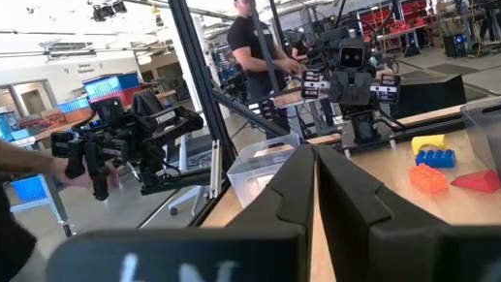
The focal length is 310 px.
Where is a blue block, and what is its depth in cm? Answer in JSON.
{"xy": [439, 159], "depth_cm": 56.1}
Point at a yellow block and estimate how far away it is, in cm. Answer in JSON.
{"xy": [435, 141], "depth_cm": 62.2}
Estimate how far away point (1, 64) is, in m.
4.21
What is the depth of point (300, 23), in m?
5.34
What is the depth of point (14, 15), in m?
3.95
